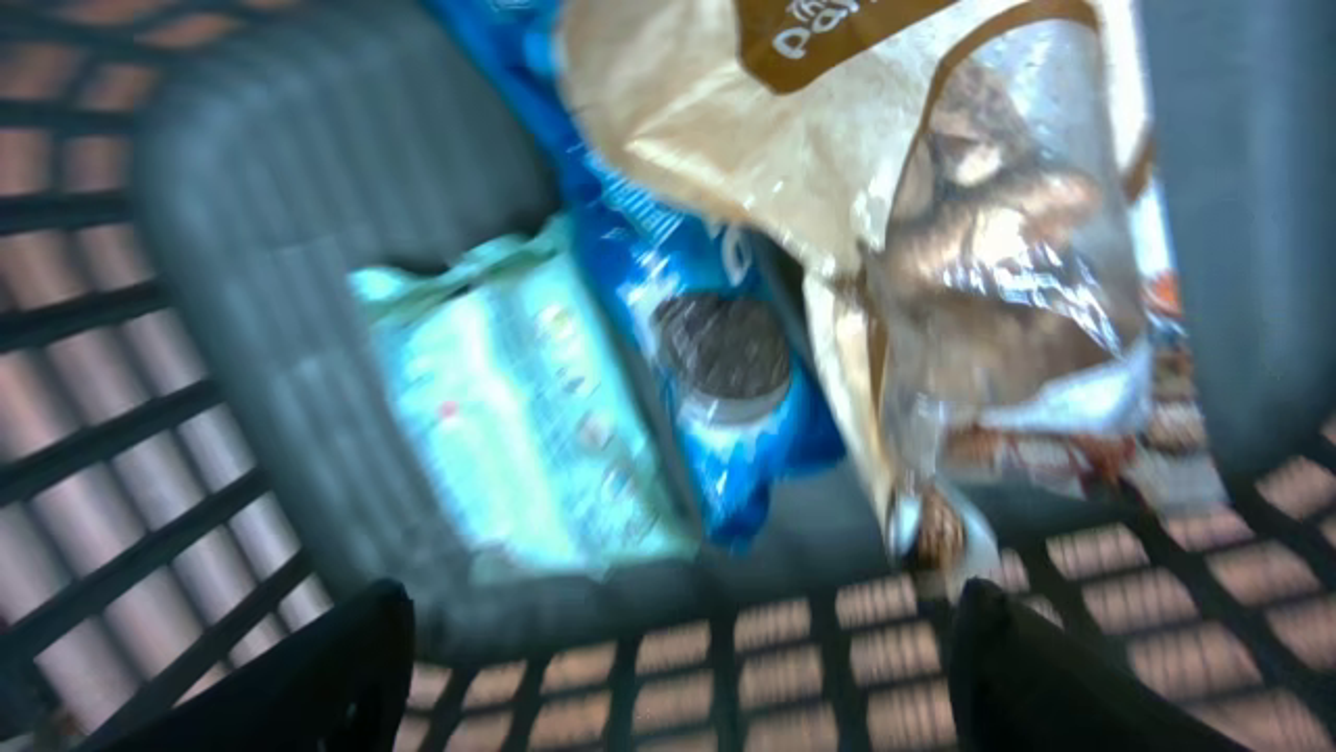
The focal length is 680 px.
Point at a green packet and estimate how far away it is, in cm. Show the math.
Position in the image: (508, 389)
Endpoints: (459, 263), (585, 573)
Apparent span = √((585 - 459)² + (573 - 263)²) = 335 px
Physical span ≈ 11.4 cm
Distance = focal length · physical span / apparent span = 680 · 11.4 / 335 = 23.1 cm
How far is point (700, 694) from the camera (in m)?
0.203
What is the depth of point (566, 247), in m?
0.205
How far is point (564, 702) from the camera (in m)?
0.218
